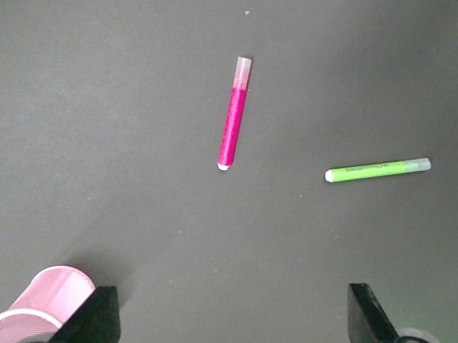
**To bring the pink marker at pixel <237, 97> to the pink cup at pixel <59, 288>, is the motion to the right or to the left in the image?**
left

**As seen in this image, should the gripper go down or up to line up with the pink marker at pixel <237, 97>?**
up

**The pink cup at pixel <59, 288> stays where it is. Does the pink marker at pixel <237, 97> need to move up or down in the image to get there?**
down

